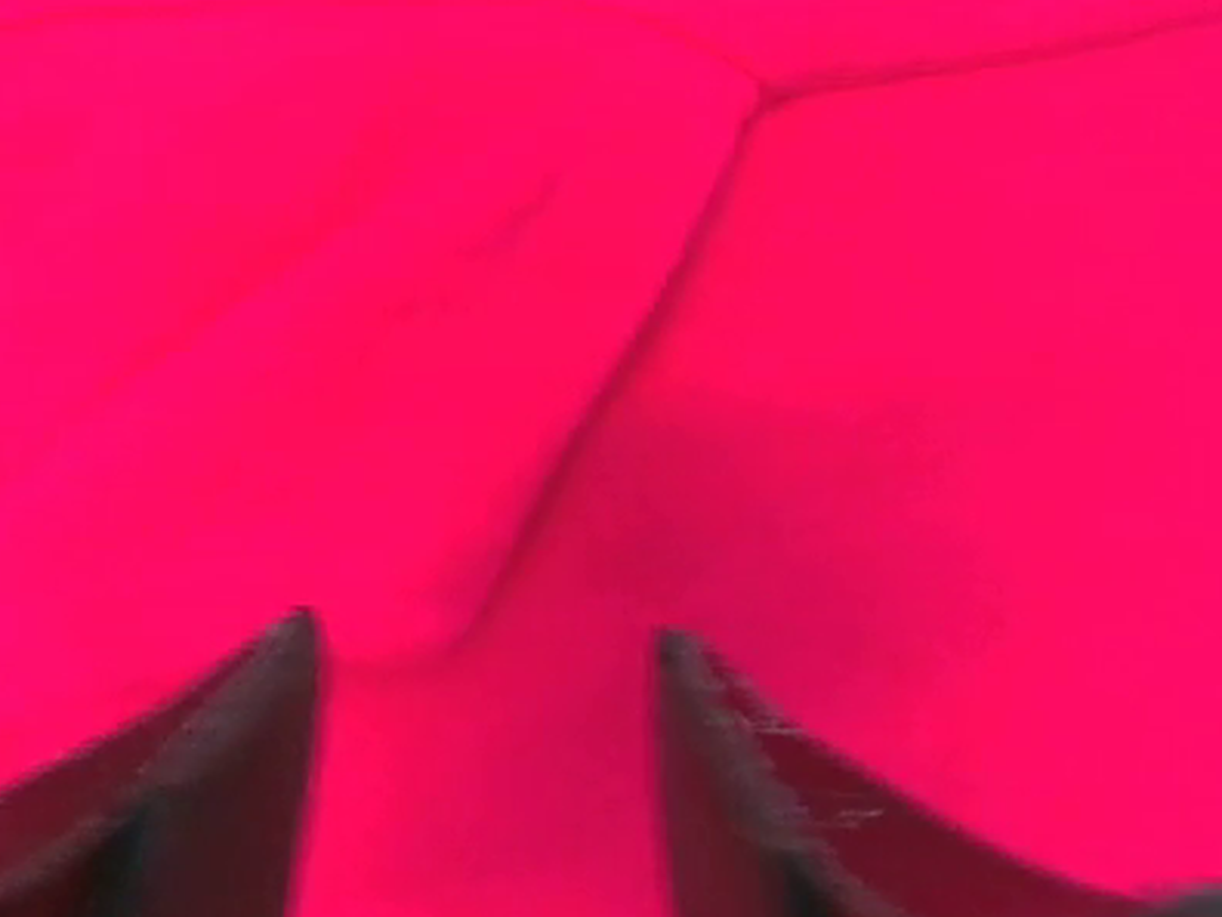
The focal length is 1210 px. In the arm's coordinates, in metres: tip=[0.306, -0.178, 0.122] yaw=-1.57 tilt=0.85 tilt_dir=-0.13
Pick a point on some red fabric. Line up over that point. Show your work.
Red fabric: pixel (890, 223)
Where the gripper would land: (431, 573)
Offset right in the picture ≈ 0.100 m
Offset up in the picture ≈ 0.078 m
Picture right, in the arm's axes = (cos(yaw), sin(yaw)) = (cos(-1.57), sin(-1.57)) = (0.001, -1.000)
Picture up, in the arm's axes = (-sin(yaw), cos(yaw)) = (1.000, 0.001)
Move = offset right × picture right + offset up × picture up = 0.100 × (0.001, -1.000) + 0.078 × (1.000, 0.001) = (0.078, -0.100) m
New position = tip + move = (0.306, -0.178) + (0.078, -0.100) = (0.384, -0.278) m
Distance to move = √(0.078² + (-0.100)²) = 0.127 m
Already lined up (within 0.02 m)? 0.127 ≥ 0.02, so no
